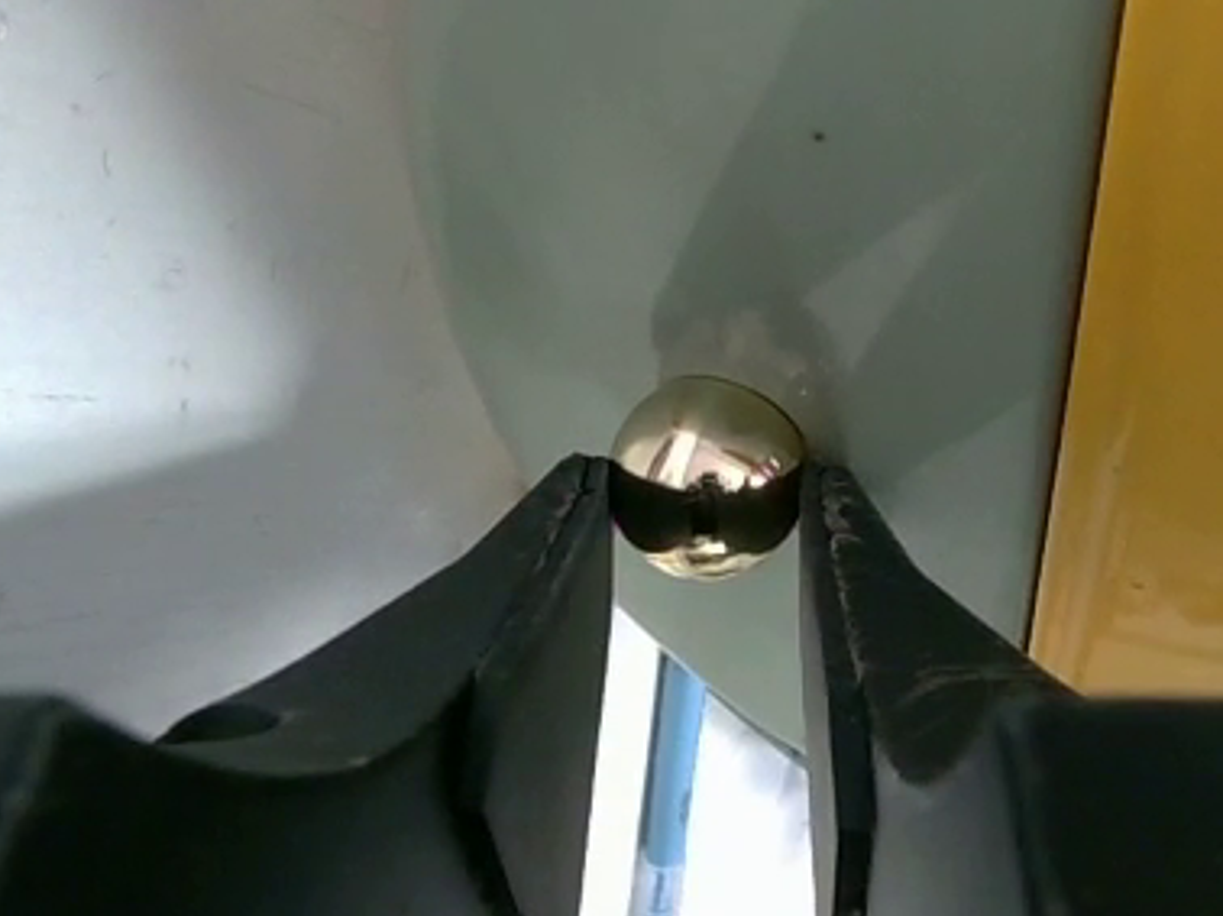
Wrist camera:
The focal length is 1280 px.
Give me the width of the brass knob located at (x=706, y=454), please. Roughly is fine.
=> 21 millimetres.
